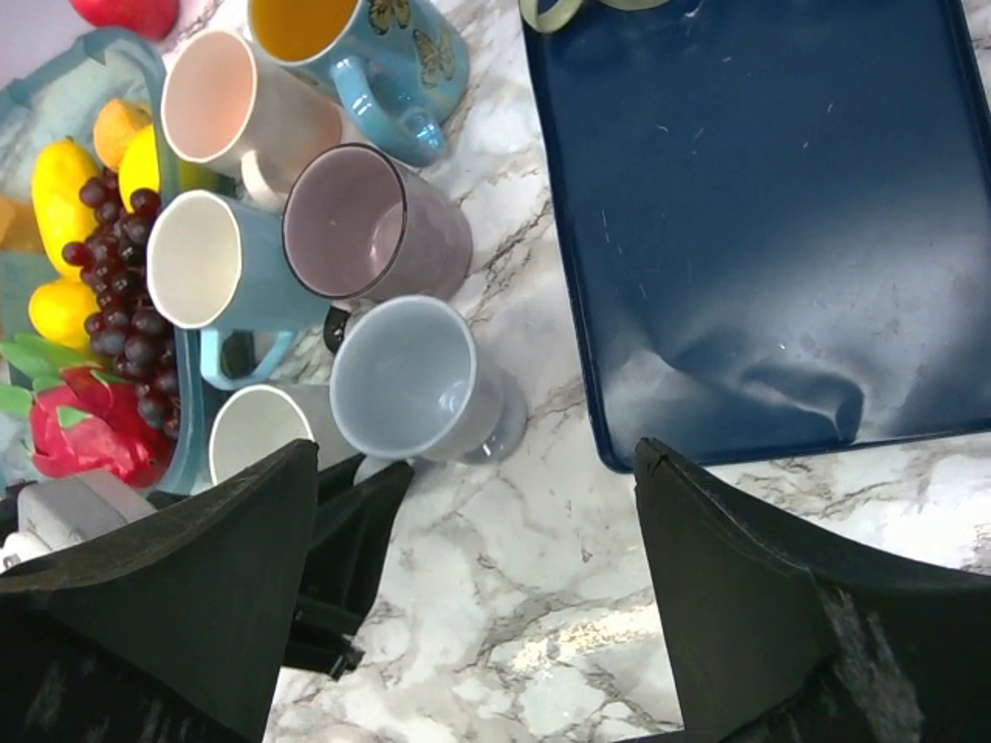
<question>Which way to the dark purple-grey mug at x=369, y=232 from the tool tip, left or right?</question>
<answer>left</answer>
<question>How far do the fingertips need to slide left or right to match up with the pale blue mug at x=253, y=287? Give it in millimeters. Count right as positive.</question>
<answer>-136</answer>
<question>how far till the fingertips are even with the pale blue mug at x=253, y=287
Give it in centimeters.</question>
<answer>18.7</answer>
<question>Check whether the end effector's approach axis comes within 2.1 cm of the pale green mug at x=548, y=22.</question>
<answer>No.</answer>
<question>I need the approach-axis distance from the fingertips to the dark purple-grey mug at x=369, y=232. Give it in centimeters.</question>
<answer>26.5</answer>
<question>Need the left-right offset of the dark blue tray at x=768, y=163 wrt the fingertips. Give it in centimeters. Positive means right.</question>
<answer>+15.5</answer>
